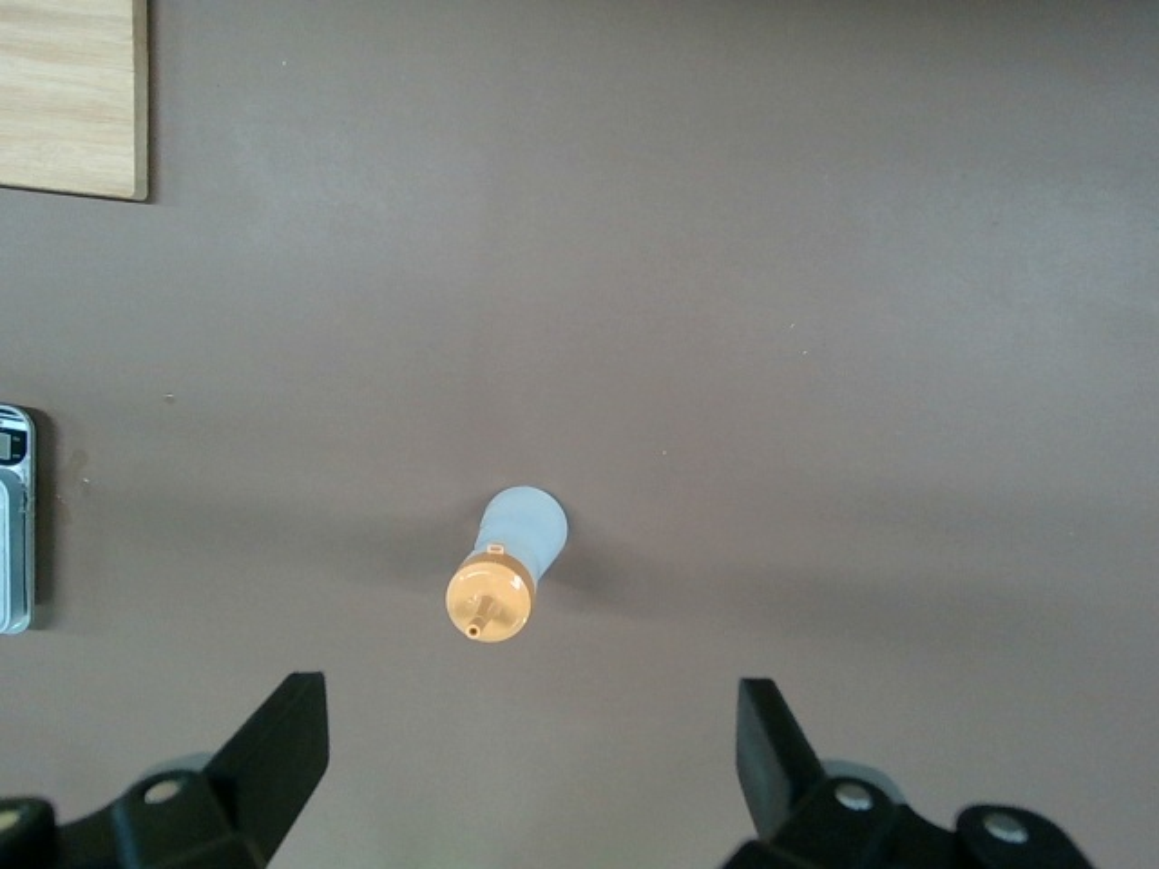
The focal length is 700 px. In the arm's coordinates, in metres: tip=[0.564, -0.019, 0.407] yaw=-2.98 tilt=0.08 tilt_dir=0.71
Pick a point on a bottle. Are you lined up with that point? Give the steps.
Bottle: pixel (520, 538)
Where the gripper would land: (599, 432)
Error right in the picture ≈ -0.051 m
Error up in the picture ≈ -0.058 m
Picture right, in the arm's axes = (cos(yaw), sin(yaw)) = (cos(-2.98), sin(-2.98)) = (-0.987, -0.161)
Picture up, in the arm's axes = (-sin(yaw), cos(yaw)) = (0.161, -0.987)
Move = error right · picture right + error up · picture up = -0.051 · (-0.987, -0.161) + (-0.058) · (0.161, -0.987) = (0.041, 0.065) m
New position = tip + move = (0.564, -0.019) + (0.041, 0.065) = (0.605, 0.046) m
Length of the move = √(0.041² + 0.065²) = 0.077 m
Lined up (within 0.02 m)? 0.077 ≥ 0.02, so no
